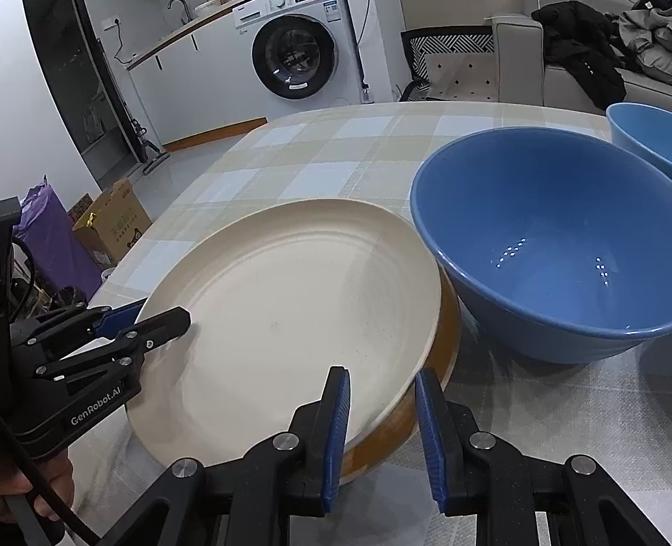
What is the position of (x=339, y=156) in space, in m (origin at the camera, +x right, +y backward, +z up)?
(0.001, -0.460, 0.165)

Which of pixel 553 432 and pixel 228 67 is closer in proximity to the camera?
pixel 553 432

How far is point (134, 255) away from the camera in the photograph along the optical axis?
16.74 inches

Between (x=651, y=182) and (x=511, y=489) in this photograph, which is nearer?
(x=511, y=489)

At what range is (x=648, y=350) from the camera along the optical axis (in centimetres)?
15.4

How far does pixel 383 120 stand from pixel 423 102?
0.10 metres

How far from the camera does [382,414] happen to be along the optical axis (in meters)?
0.13

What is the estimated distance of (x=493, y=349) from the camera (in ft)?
0.66

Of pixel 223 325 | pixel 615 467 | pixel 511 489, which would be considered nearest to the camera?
pixel 511 489

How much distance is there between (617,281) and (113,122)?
12.967 ft

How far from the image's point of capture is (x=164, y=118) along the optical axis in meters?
2.48

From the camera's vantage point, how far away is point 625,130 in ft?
0.75

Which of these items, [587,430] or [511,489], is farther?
[587,430]

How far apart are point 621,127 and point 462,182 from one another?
222 mm

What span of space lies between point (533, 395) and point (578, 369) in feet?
0.12

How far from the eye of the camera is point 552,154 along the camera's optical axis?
21.0cm

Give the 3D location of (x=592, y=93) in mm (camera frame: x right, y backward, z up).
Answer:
(1087, -1000, 834)

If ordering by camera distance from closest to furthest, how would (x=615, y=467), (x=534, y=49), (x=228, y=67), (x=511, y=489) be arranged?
(x=511, y=489)
(x=615, y=467)
(x=534, y=49)
(x=228, y=67)

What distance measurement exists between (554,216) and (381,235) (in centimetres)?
14.2

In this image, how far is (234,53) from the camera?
1.84 metres

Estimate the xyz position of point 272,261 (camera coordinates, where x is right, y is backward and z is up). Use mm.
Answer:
(-48, -251, 9)

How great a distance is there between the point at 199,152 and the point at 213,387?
2.71 meters

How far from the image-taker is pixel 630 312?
15.3 centimetres
